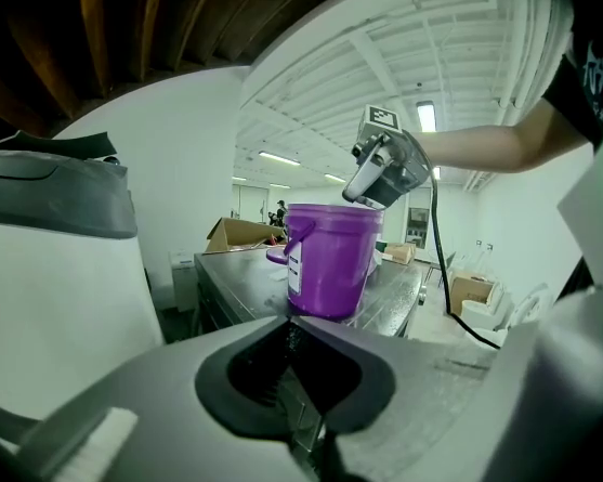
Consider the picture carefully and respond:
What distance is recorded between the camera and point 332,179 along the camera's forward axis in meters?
4.679

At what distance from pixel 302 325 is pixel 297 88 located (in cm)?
248.9

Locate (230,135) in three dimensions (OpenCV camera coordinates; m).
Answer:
(-0.670, -1.011, 1.304)

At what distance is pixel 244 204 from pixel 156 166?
3576mm

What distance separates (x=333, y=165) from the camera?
439.0 centimetres

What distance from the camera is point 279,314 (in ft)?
0.766

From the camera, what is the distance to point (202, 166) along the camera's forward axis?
1.185 meters

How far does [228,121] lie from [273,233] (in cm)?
118.5

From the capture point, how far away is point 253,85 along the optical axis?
127.8 centimetres

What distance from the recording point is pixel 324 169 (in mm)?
4513

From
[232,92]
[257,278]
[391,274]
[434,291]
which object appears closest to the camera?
[257,278]

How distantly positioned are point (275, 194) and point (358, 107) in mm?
3457

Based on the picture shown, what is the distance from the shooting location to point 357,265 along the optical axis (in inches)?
9.08

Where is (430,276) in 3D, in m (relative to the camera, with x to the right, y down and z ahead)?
(3.196, 0.896, 3.503)

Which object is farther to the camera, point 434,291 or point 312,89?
point 434,291

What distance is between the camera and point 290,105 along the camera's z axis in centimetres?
197.4

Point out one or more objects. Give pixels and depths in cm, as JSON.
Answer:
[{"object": "bucket", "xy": [330, 261], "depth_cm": 22.2}]

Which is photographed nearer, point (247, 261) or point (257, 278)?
point (257, 278)
